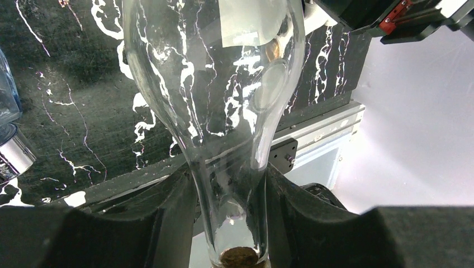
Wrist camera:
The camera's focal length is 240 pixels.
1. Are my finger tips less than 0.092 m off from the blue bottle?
No
